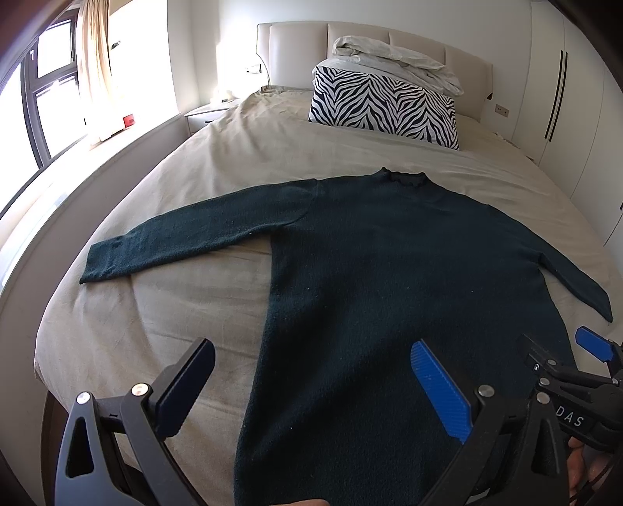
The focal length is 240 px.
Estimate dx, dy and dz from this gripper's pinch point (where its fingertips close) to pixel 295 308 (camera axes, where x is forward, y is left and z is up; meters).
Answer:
(0.120, 0.016, -0.009)

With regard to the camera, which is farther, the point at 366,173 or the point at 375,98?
the point at 375,98

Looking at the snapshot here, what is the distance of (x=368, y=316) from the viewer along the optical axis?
0.248 meters

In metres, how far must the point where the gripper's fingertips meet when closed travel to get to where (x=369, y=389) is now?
0.115

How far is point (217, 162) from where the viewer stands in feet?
1.583

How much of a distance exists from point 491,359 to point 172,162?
0.734 metres

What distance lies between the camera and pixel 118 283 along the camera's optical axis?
26.3 centimetres

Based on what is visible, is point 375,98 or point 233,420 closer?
point 233,420

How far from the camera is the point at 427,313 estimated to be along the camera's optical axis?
0.249m

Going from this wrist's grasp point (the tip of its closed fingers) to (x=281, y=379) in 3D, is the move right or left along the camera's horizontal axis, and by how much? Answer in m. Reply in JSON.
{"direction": "left", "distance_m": 0.027}

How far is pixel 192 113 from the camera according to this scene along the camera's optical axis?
135.0cm

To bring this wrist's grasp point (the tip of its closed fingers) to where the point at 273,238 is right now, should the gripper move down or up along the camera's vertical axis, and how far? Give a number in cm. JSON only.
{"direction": "up", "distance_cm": 7.5}

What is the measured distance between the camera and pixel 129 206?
14.37 inches

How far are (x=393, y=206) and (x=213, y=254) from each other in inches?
11.68

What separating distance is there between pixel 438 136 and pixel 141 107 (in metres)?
2.186

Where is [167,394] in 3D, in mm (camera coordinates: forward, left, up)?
(64, 50, -44)

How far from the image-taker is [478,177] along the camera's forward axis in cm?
52.5

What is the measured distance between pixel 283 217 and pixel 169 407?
0.310 metres

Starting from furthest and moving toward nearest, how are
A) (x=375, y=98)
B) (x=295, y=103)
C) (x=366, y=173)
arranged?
(x=295, y=103)
(x=375, y=98)
(x=366, y=173)

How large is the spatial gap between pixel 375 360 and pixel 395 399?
4.4cm

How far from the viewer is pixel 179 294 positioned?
257 millimetres

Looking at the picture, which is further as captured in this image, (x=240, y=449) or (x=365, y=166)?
(x=365, y=166)

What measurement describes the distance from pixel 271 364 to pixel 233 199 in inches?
11.05

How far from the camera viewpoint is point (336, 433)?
0.554 ft

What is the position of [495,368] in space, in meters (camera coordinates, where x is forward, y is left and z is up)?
(0.194, -0.212, -0.116)

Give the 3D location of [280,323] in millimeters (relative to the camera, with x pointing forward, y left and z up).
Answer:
(239, 31, -57)

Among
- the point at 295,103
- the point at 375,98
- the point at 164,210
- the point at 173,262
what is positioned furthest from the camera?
the point at 295,103
